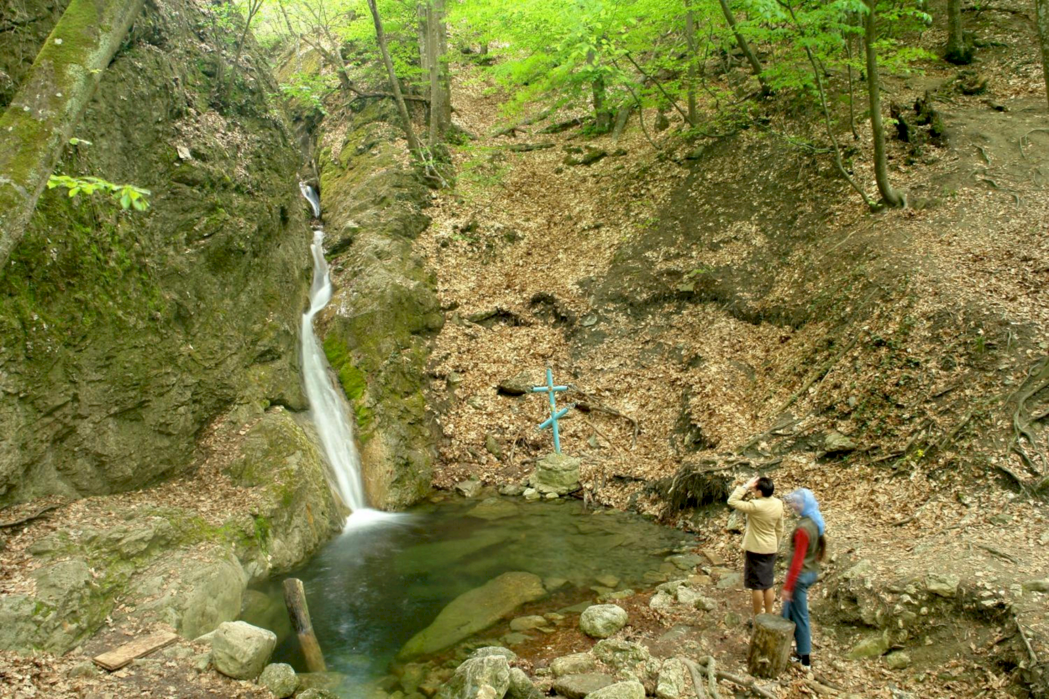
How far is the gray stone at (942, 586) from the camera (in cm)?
575.0
